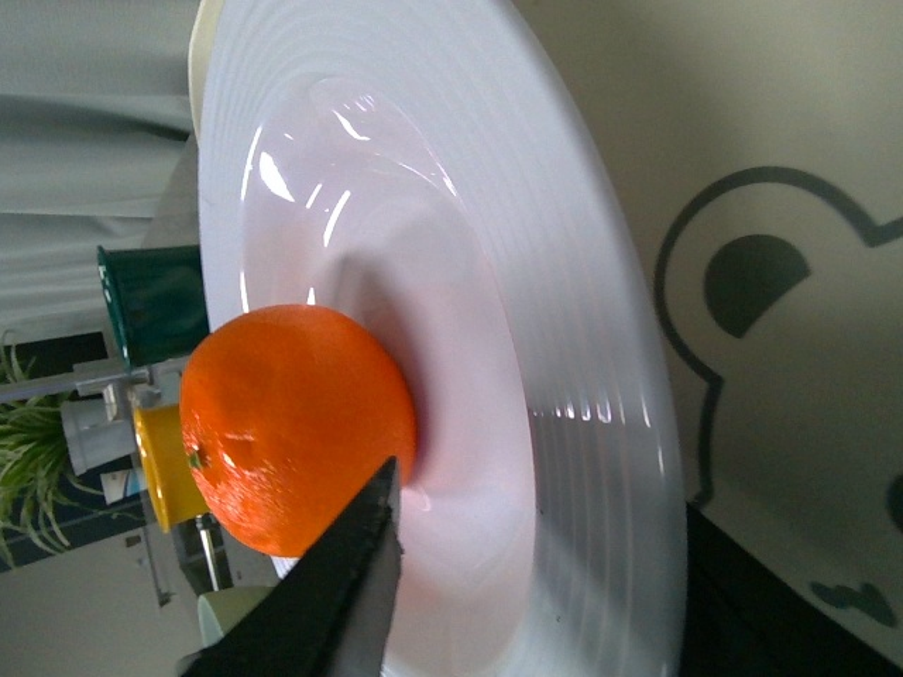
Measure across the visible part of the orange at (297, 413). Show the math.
Physical size ~ 6.5 cm
Opposite edges: (198, 485), (386, 351)
Size in pixels = sqrt((386 - 198)**2 + (485 - 351)**2) = 231 px
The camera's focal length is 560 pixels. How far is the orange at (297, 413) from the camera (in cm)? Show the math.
Distance from the camera = focal length * physical size / size in pixels = 560 * 6.5 / 231 = 15.8 cm
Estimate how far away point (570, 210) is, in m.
0.07
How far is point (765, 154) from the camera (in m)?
0.08
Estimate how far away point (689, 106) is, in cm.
8.6
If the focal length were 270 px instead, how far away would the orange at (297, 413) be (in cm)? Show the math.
Distance from the camera = focal length * physical size / size in pixels = 270 * 6.5 / 231 = 7.6 cm
